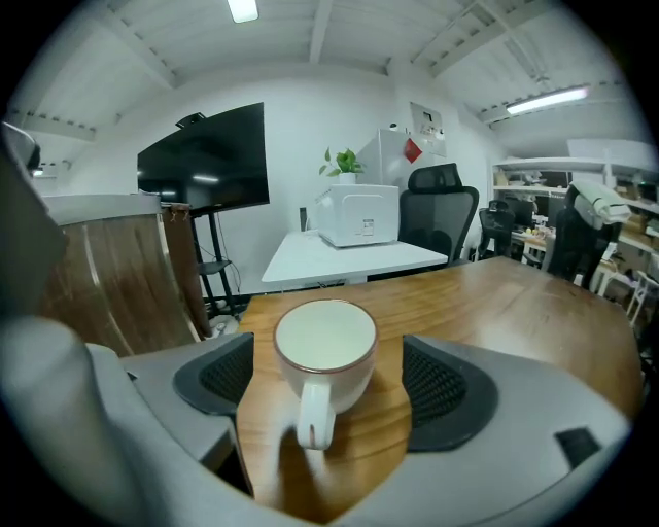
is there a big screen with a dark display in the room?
yes, there's a big dark screen on a stand.
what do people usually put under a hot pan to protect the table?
a trivet
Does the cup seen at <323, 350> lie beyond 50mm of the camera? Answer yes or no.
yes
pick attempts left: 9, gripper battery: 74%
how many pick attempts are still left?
there are 9 pick attempts left.
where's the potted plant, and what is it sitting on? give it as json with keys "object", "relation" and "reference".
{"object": "potted plant", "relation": "on", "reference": "white boxy machine"}
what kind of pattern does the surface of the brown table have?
wood grain
